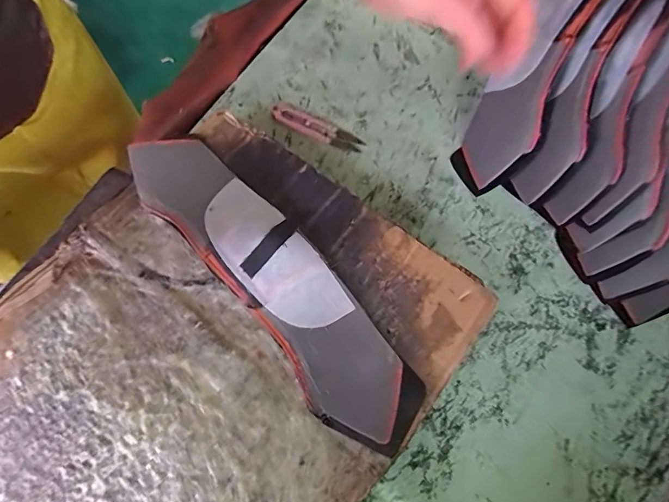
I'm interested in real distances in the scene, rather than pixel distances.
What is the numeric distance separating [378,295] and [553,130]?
0.222 metres

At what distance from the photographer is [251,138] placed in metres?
0.372

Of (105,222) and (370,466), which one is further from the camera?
(105,222)

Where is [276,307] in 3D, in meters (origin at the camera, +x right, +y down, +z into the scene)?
(-0.043, 0.043, 0.300)

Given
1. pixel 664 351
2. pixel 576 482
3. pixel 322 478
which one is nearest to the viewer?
pixel 322 478

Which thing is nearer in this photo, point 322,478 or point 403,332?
point 322,478

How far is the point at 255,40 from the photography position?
0.463 meters

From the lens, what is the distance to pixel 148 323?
12.23 inches

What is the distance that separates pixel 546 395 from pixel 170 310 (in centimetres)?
31.3

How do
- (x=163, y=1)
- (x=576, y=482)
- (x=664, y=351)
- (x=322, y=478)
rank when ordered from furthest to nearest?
(x=163, y=1)
(x=664, y=351)
(x=576, y=482)
(x=322, y=478)

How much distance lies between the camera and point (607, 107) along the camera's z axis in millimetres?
343

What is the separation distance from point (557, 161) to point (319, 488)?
328mm

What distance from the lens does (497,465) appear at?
0.314 meters

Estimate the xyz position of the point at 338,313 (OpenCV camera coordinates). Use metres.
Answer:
(0.003, 0.048, 0.308)

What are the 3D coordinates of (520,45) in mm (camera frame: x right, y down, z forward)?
(128, -142, 274)

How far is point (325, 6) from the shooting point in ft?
1.565

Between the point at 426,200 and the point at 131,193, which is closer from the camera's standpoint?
the point at 131,193

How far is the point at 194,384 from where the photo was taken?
0.962 ft

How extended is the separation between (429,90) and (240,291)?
11.97 inches

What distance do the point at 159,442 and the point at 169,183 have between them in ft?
0.679

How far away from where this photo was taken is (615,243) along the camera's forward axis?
341mm

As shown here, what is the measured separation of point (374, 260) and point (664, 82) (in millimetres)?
271

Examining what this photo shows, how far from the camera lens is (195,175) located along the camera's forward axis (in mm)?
354
